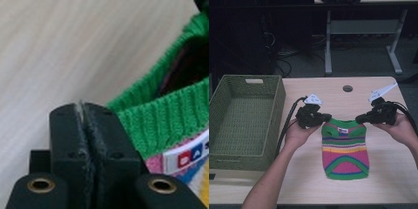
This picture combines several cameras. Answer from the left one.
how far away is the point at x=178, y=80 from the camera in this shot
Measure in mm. Roughly 166 millimeters from the viewpoint.
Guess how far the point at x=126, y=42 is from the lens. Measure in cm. 31.4 centimeters or so.
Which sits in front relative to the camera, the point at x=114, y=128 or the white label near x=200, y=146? the point at x=114, y=128
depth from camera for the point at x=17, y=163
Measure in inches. The point at x=17, y=163 sits about 8.5 inches away.
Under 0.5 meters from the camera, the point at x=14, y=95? yes
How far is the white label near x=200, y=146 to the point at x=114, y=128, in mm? Straight line: 70 millimeters.
